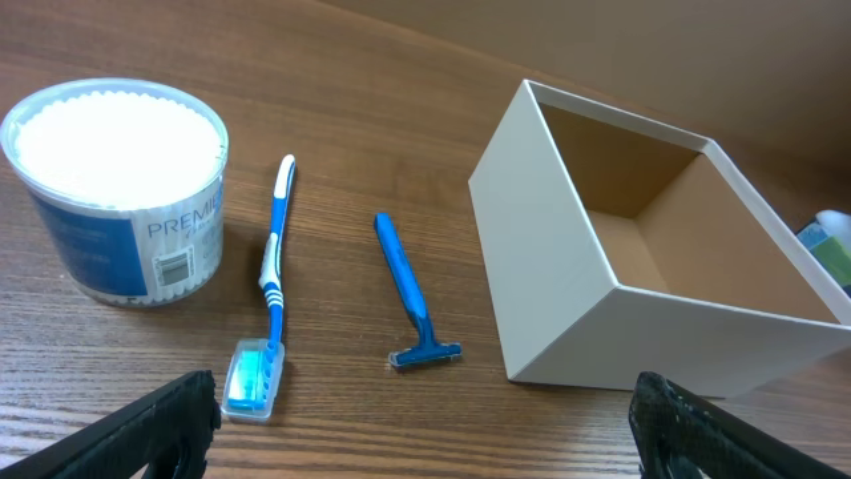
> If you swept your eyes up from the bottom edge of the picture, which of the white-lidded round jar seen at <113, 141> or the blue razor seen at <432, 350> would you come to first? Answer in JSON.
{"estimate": "the blue razor"}
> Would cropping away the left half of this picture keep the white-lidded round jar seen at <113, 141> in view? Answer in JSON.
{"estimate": "no"}
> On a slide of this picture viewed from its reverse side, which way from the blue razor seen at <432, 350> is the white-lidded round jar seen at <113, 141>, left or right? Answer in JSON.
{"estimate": "right"}
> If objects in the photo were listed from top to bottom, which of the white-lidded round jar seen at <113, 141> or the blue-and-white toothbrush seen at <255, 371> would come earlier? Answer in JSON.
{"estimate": "the white-lidded round jar"}
